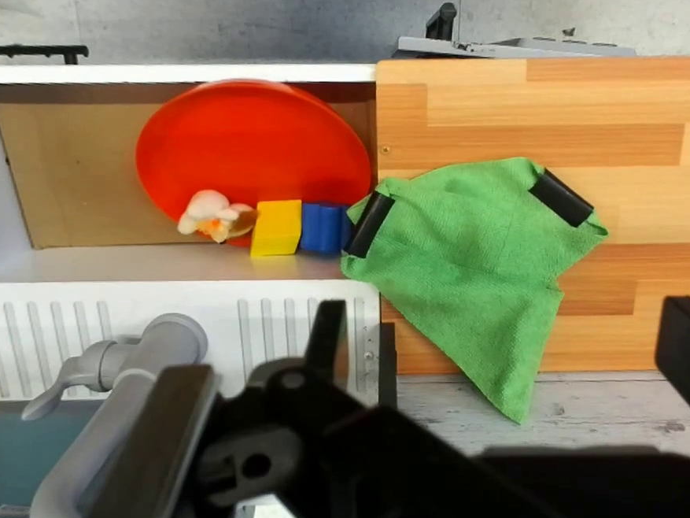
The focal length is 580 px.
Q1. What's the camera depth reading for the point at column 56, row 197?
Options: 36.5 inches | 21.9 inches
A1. 21.9 inches

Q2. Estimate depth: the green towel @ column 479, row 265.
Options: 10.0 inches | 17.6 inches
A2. 17.6 inches

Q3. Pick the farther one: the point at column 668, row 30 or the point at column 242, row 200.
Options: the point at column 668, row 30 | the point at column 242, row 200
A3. the point at column 668, row 30

